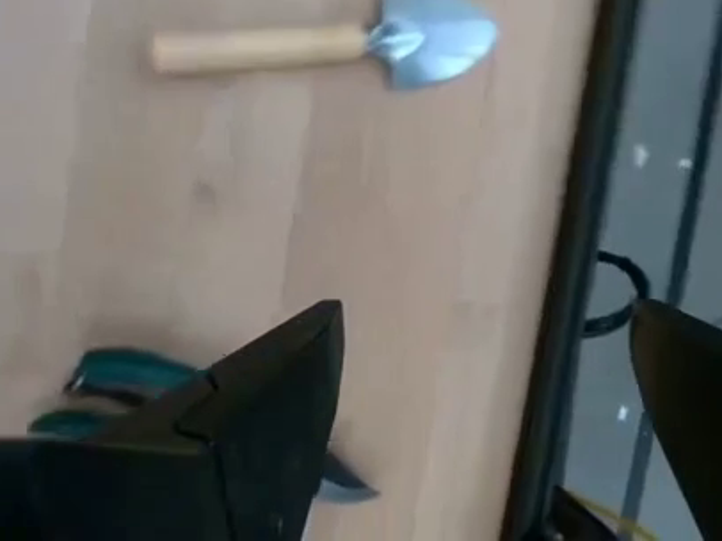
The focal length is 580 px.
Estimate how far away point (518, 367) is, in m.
0.351
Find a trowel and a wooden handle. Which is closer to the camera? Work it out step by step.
Trowel: at (431, 36), depth ~ 29.6 cm
Wooden handle: at (260, 48), depth ~ 26.2 cm
Comparison: 26.2 < 29.6
Closer to the camera: wooden handle
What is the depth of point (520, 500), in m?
0.354
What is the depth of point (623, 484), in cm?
169.9
